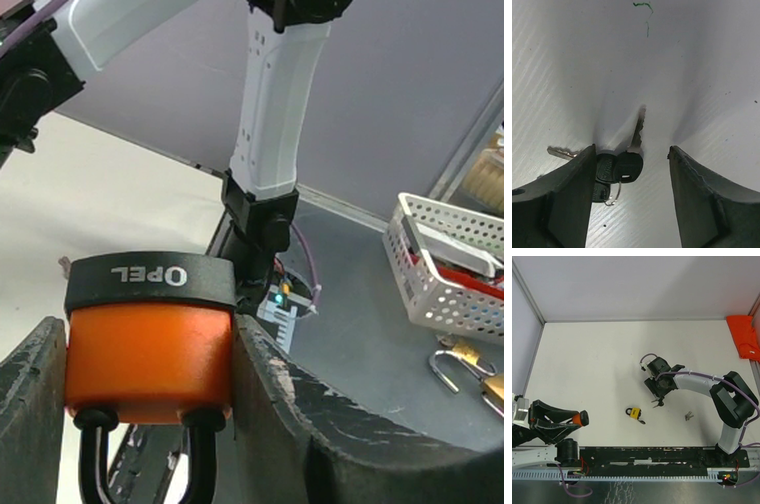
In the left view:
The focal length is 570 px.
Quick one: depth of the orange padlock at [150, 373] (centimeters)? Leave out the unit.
13.3

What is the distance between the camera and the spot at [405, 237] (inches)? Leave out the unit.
33.9

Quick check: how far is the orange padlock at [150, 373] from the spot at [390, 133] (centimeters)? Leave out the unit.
86.2

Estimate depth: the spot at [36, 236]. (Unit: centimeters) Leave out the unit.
66.2

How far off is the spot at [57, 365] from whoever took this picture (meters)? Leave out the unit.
0.120

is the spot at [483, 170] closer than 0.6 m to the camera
no

